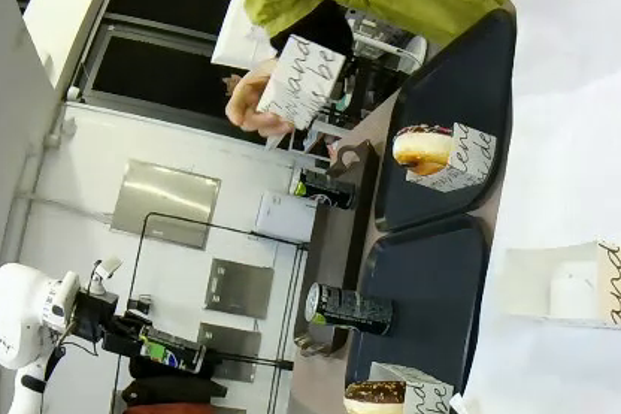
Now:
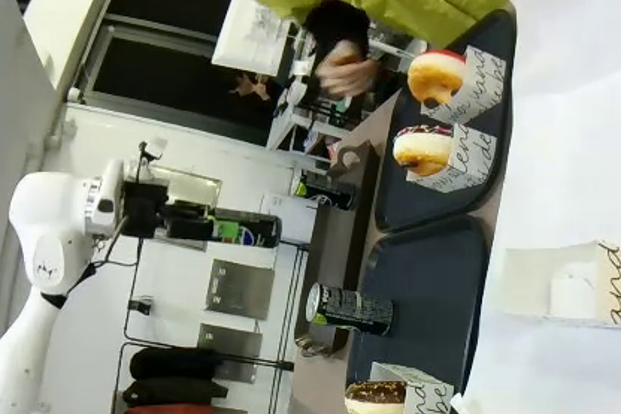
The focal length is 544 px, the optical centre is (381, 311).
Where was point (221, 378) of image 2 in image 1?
[220, 378]
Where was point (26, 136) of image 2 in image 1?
[25, 136]
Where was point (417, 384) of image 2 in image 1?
[416, 384]
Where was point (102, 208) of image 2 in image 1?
moved
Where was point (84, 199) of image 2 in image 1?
moved
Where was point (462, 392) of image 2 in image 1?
[461, 392]
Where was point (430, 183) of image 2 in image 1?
[430, 182]
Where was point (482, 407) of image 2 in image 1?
[482, 407]
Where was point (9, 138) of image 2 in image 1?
[9, 137]
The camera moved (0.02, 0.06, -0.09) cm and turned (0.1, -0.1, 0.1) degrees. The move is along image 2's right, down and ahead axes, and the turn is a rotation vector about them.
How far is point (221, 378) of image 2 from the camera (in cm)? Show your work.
Same point in image 1: (220, 378)
Lens distortion: small
With the camera's turn undone = (220, 378) rotated by (-0.1, 0.1, -0.1) degrees = (221, 379)
Shift in y = 379 - 378 = 1 px, too small to triangulate
Depth ≈ 408.6 cm
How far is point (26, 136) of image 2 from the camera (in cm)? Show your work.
Same point in image 1: (25, 136)
Lens distortion: too large to triangulate
Depth ≈ 289.0 cm
